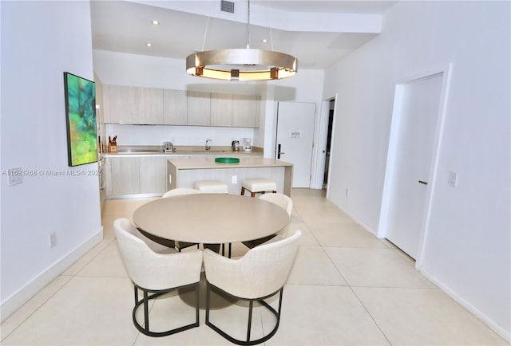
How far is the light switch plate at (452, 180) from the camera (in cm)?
251.2
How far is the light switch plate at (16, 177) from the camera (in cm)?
203.3
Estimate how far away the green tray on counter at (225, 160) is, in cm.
429.1
